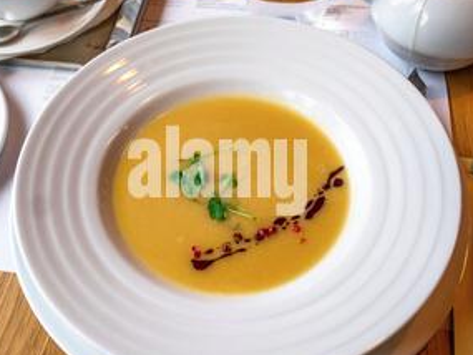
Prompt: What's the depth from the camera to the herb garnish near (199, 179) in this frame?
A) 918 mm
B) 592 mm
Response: B) 592 mm

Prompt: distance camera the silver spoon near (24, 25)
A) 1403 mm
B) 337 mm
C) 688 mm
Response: C) 688 mm

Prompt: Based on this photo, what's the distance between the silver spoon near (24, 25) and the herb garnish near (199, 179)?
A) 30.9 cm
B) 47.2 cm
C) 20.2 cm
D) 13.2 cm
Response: C) 20.2 cm

